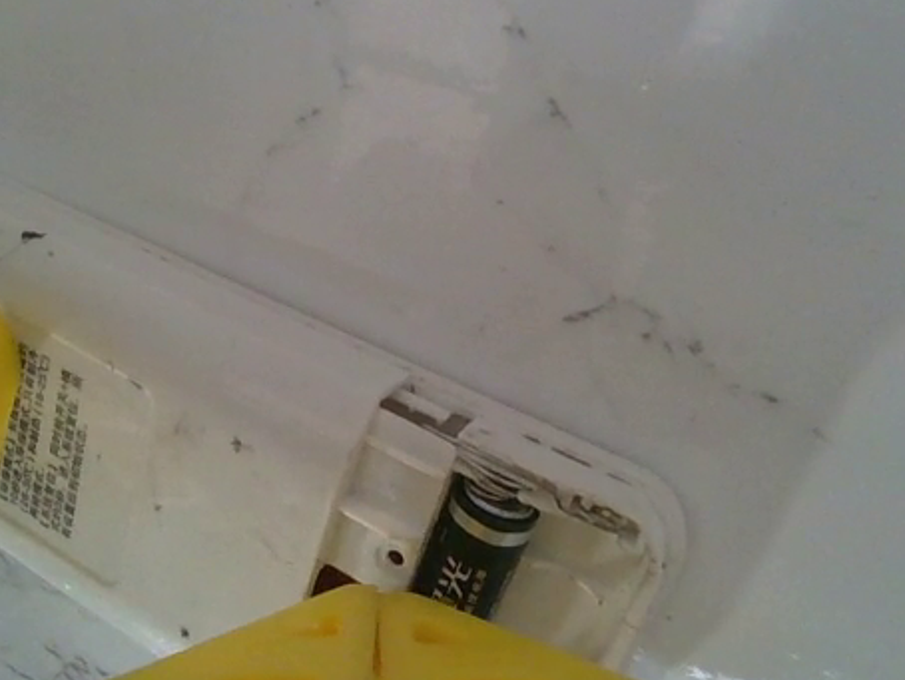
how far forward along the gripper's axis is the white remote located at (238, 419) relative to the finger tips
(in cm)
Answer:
0.9 cm
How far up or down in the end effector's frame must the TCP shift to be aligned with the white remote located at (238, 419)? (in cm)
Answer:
2.3 cm up
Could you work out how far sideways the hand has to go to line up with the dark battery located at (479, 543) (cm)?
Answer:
1.1 cm to the right
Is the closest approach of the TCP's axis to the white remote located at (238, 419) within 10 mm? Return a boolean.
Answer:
False
